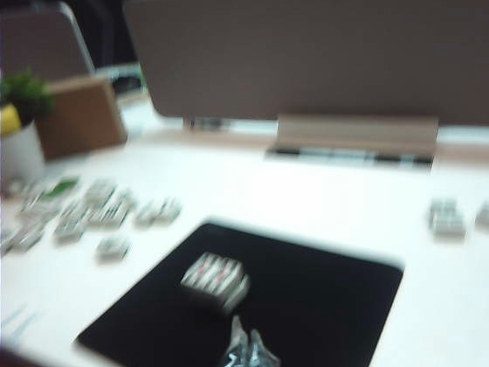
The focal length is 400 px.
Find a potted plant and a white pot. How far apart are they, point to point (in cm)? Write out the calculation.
Potted plant: at (26, 100), depth: about 97.8 cm
White pot: at (22, 158), depth: about 94.3 cm
Difference in the image plane: about 14.7 cm
Depth difference = 97.8 - 94.3 = 3.5 cm
Distance = sqrt(difference in the image plane^2 + depth difference^2) = sqrt(14.7^2 + 3.5^2) = 15.1 cm
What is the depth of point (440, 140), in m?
0.87
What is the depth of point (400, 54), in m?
0.80
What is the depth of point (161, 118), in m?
1.27
